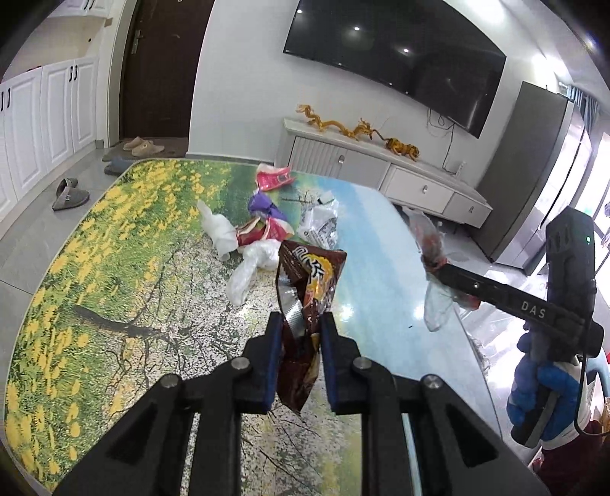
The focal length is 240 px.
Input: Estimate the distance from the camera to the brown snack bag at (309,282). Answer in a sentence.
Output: The camera is separated from the brown snack bag at (309,282) by 12.2 centimeters.
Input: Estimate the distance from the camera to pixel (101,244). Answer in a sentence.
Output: The camera is separated from pixel (101,244) by 22.5 centimeters.
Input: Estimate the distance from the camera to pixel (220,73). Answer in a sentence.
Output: The camera is separated from pixel (220,73) by 100.4 centimeters.
